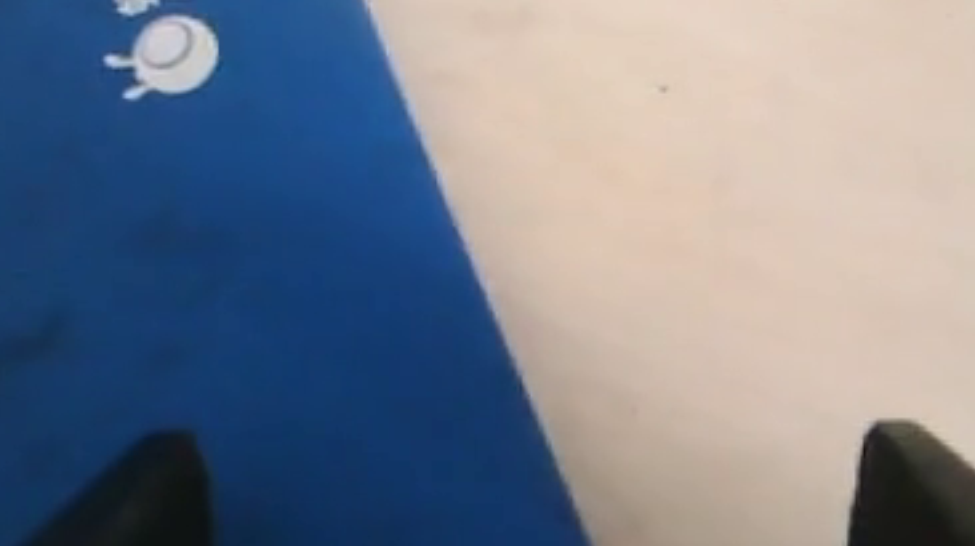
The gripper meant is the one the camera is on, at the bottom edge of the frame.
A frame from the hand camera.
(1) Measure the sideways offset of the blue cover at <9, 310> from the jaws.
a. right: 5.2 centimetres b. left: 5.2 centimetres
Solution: b.
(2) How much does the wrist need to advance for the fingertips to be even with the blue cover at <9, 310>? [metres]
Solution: 0.015 metres
